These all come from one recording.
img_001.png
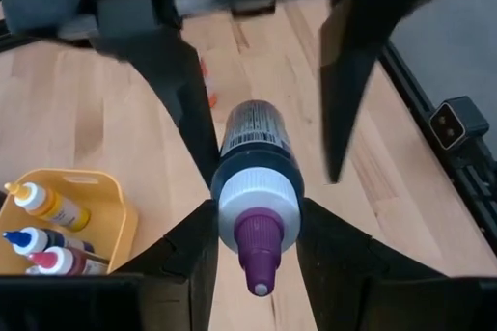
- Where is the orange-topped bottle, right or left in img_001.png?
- Left.
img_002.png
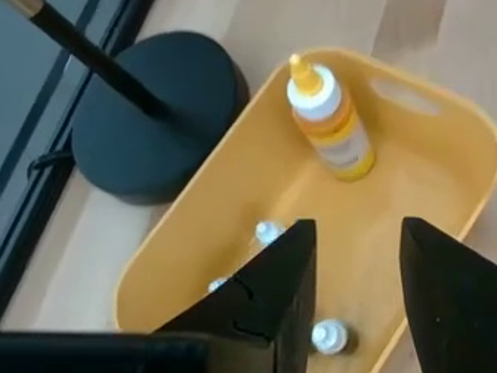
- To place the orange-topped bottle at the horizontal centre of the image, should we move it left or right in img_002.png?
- Left.
